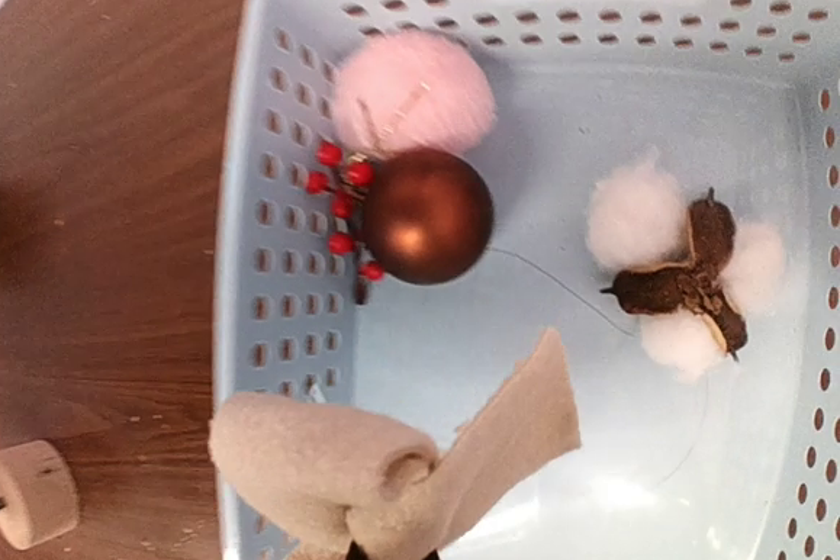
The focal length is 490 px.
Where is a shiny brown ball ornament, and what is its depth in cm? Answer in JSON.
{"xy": [428, 212], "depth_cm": 15.7}
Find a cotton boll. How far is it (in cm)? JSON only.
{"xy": [639, 203], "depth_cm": 14.8}
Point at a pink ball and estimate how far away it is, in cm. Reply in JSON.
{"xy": [425, 92], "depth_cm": 15.8}
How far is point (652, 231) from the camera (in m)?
0.146
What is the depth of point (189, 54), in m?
0.250
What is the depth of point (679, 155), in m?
0.163
